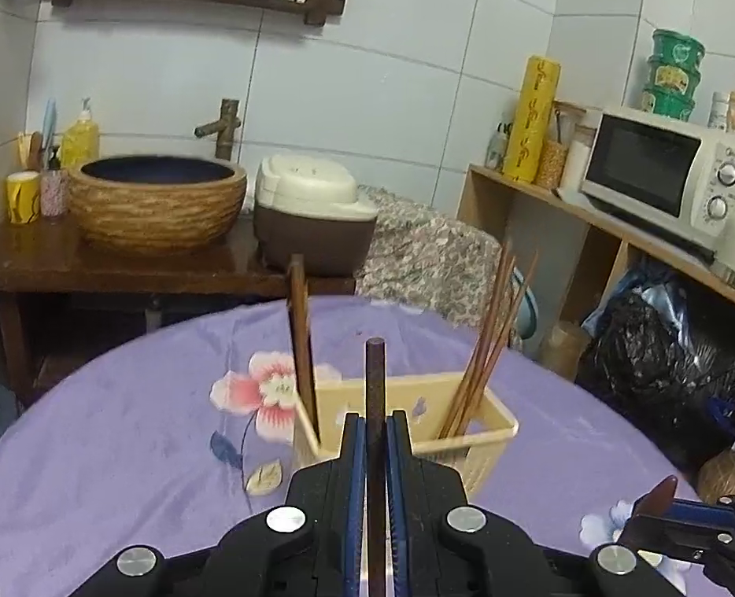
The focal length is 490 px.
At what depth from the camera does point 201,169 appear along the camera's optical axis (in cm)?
104.2

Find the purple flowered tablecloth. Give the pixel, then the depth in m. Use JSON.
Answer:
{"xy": [123, 453], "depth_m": 0.404}

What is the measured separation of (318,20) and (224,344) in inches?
35.81

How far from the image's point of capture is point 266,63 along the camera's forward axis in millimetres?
1124

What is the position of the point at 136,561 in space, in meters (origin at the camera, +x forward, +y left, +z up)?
(0.066, 0.039, -0.044)

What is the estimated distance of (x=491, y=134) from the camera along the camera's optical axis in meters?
1.432

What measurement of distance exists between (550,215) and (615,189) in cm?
33.3

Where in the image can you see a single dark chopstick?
(375, 563)

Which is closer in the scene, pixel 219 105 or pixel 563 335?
pixel 219 105

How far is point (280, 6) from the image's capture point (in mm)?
1004

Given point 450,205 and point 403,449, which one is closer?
point 403,449

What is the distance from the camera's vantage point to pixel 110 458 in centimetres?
39.3

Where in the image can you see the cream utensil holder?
(485, 433)

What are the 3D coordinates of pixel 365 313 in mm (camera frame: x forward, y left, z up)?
(743, 3, -23)

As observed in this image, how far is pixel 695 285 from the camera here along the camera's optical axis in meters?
0.824

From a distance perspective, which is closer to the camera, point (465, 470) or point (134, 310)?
point (465, 470)

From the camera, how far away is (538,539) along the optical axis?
40.1cm

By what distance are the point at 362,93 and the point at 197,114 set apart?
1.467 feet

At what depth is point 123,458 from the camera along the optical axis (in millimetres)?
398

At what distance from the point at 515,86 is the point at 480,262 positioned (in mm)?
723
